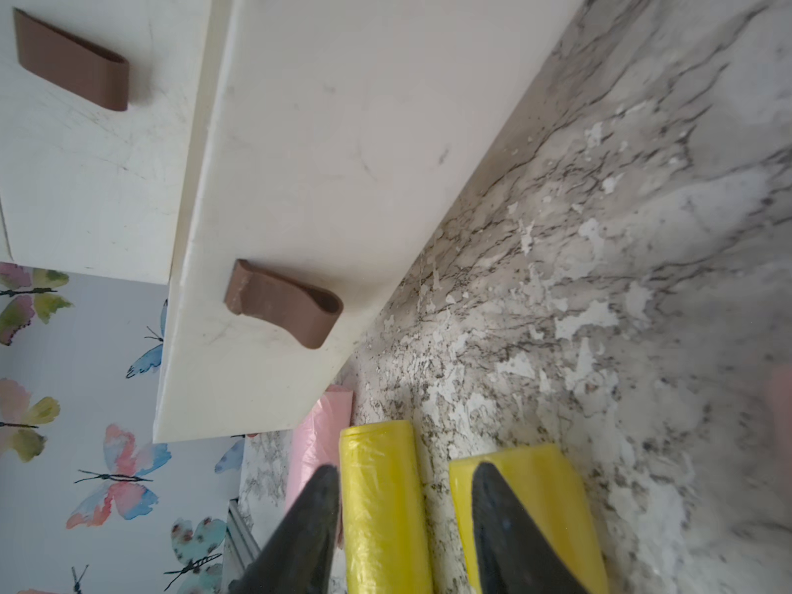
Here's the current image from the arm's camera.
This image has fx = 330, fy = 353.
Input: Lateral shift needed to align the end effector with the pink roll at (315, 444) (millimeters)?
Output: 68 millimeters left, approximately.
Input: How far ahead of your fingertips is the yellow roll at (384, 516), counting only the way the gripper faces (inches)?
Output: 2.2 inches in the pointing direction.
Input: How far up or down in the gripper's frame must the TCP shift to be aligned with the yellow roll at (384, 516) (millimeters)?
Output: Shift 105 millimeters down.
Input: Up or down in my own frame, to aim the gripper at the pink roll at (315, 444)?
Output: Shift down.
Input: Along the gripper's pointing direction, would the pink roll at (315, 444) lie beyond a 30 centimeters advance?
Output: No
